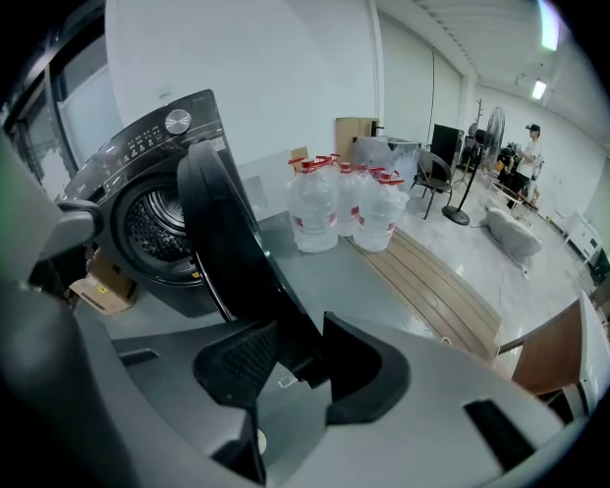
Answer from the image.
<question>Range to the wooden pallet seen at (433, 278)?</question>
<answer>~78.4 centimetres</answer>
<question>Let me know the depth of the spot at (391, 177).</question>
<answer>~72.3 centimetres</answer>
<question>How far does the spot at (314, 104) lie from the point of view of this shot?</question>
<answer>~102.1 centimetres</answer>
<question>What is the distance between the camera and the spot at (282, 152)?</question>
<answer>~104.0 centimetres</answer>
<question>I'm checking: the spot at (438, 265) further than 170 centimetres from the camera? True or false?</question>
<answer>false</answer>
<question>Which one is farther, camera-wise: the spot at (329, 250) or the spot at (400, 155)?</question>
<answer>the spot at (400, 155)</answer>
<question>How far is the spot at (325, 255) from me, looking through this camera?</question>
<answer>~90.7 centimetres</answer>
